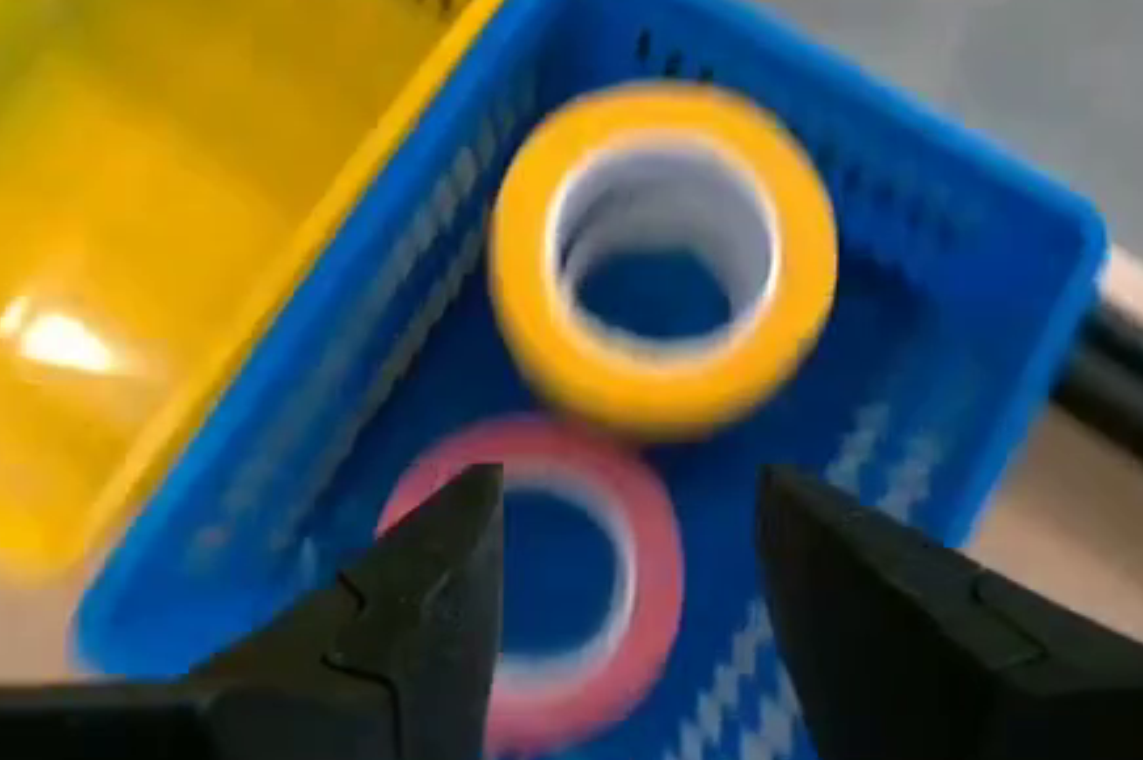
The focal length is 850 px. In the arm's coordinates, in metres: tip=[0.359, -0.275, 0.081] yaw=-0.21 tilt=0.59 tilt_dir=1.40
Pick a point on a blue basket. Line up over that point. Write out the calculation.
Blue basket: pixel (973, 245)
Where the gripper would land: (624, 510)
Offset right in the image ≈ 0.068 m
Offset up in the image ≈ 0.051 m
Image right, in the arm's axes = (cos(yaw), sin(yaw)) = (cos(-0.21), sin(-0.21)) = (0.978, -0.208)
Image up, in the arm's axes = (-sin(yaw), cos(yaw)) = (0.208, 0.978)
Move = offset right × image right + offset up × image up = 0.068 × (0.978, -0.208) + 0.051 × (0.208, 0.978) = (0.077, 0.036) m
Target = tip + move = (0.359, -0.275) + (0.077, 0.036) = (0.436, -0.239) m
Length of the move = √(0.077² + 0.036²) = 0.085 m
Lined up before moving (within 0.02 m)? 0.085 ≥ 0.02, so no
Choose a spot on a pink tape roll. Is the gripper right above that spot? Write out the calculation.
Pink tape roll: pixel (559, 698)
Where the gripper would land: (624, 510)
Offset right in the image ≈ -0.013 m
Offset up in the image ≈ -0.034 m
Image right, in the arm's axes = (cos(yaw), sin(yaw)) = (cos(-0.21), sin(-0.21)) = (0.978, -0.208)
Image up, in the arm's axes = (-sin(yaw), cos(yaw)) = (0.208, 0.978)
Move = offset right × image right + offset up × image up = -0.013 × (0.978, -0.208) + (-0.034) × (0.208, 0.978) = (-0.020, -0.031) m
Target = tip + move = (0.359, -0.275) + (-0.020, -0.031) = (0.339, -0.306) m
Length of the move = √((-0.020)² + (-0.031)²) = 0.037 m
Lined up (within 0.02 m)? 0.037 ≥ 0.02, so no
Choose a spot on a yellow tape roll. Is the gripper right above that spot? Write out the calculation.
Yellow tape roll: pixel (659, 169)
Where the gripper would land: (624, 510)
Offset right in the image ≈ 0.006 m
Offset up in the image ≈ 0.060 m
Image right, in the arm's axes = (cos(yaw), sin(yaw)) = (cos(-0.21), sin(-0.21)) = (0.978, -0.208)
Image up, in the arm's axes = (-sin(yaw), cos(yaw)) = (0.208, 0.978)
Move = offset right × image right + offset up × image up = 0.006 × (0.978, -0.208) + 0.060 × (0.208, 0.978) = (0.018, 0.057) m
Target = tip + move = (0.359, -0.275) + (0.018, 0.057) = (0.377, -0.218) m
Length of the move = √(0.018² + 0.057²) = 0.060 m
Lined up (within 0.02 m)? 0.060 ≥ 0.02, so no
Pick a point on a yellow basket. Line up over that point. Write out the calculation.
Yellow basket: pixel (69, 82)
Where the gripper would land: (624, 510)
Offset right in the image ≈ -0.133 m
Offset up in the image ≈ 0.102 m
Image right, in the arm's axes = (cos(yaw), sin(yaw)) = (cos(-0.21), sin(-0.21)) = (0.978, -0.208)
Image up, in the arm's axes = (-sin(yaw), cos(yaw)) = (0.208, 0.978)
Move = offset right × image right + offset up × image up = -0.133 × (0.978, -0.208) + 0.102 × (0.208, 0.978) = (-0.109, 0.127) m
Target = tip + move = (0.359, -0.275) + (-0.109, 0.127) = (0.250, -0.148) m
Length of the move = √((-0.109)² + 0.127²) = 0.167 m
Lined up before moving (within 0.02 m)? 0.167 ≥ 0.02, so no
